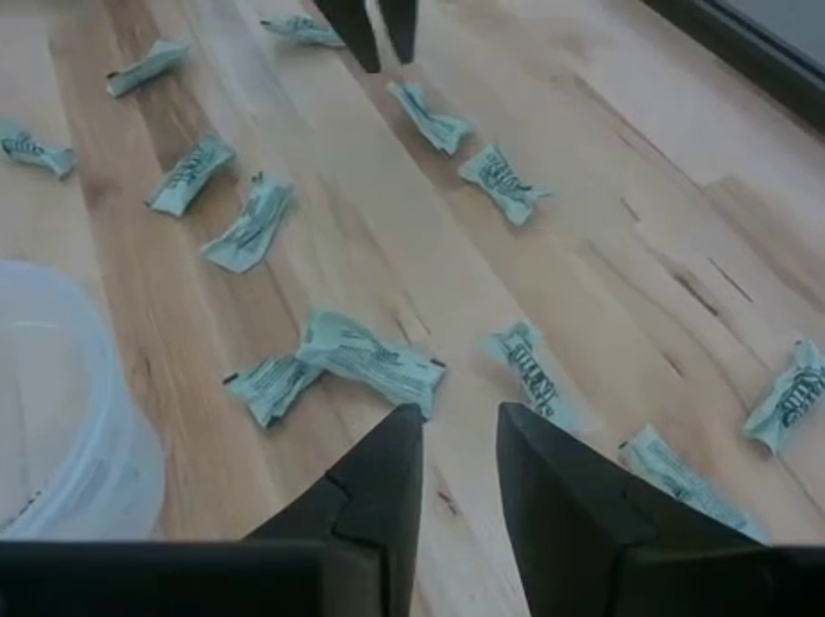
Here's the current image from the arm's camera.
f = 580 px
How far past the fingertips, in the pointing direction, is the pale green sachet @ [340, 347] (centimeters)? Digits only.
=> 12.7
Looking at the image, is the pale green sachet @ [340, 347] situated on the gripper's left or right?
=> left
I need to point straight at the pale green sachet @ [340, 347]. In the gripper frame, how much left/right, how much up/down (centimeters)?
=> 3.8 to the left; 3.7 down
